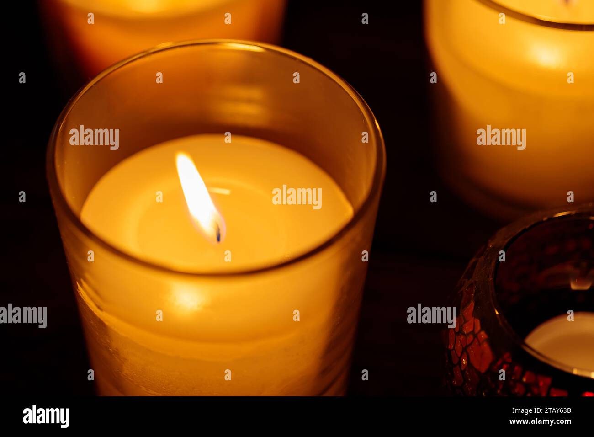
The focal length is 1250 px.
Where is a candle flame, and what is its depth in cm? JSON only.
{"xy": [199, 200], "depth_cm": 28.0}
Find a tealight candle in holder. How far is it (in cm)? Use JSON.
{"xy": [216, 219], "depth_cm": 28.3}
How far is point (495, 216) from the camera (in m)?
0.331
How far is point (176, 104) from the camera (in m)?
0.298
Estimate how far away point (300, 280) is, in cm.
24.4
